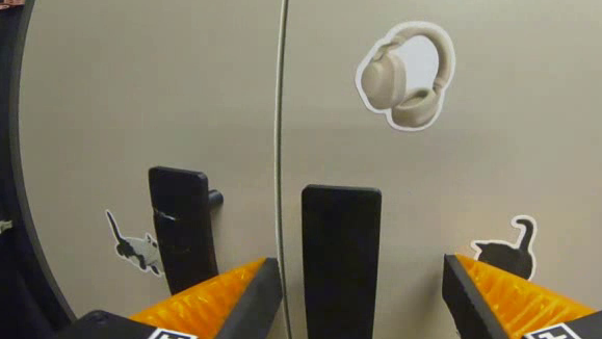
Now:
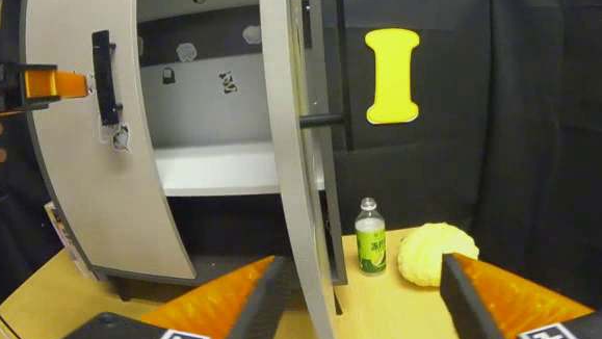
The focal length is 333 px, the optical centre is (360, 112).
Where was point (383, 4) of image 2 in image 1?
hidden
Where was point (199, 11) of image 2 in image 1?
hidden
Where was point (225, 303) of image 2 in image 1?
on the gripper
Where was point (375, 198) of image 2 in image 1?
hidden
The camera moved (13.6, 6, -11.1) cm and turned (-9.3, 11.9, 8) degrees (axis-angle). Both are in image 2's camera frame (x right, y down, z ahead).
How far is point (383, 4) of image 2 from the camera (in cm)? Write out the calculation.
In image 1: hidden, so can't triangulate
Depth ≈ 44.7 cm
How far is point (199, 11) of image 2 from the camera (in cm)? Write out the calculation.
In image 1: hidden, so can't triangulate
Depth ≈ 31.8 cm
